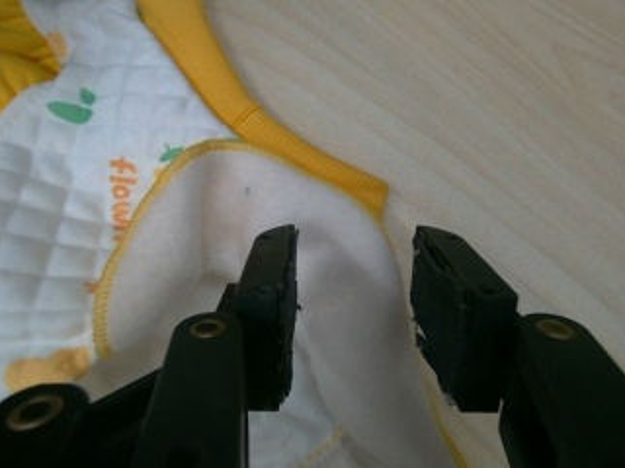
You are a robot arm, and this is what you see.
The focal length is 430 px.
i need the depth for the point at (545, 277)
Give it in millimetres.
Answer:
Approximately 139 mm.
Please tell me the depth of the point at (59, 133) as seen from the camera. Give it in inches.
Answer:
It's 5.4 in away.
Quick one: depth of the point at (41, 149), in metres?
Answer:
0.134 m, roughly.
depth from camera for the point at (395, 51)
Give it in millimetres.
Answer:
Somewhere near 161 mm.
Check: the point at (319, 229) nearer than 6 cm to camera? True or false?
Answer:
false
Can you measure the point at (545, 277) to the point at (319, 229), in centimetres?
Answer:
Just about 8.7 cm.
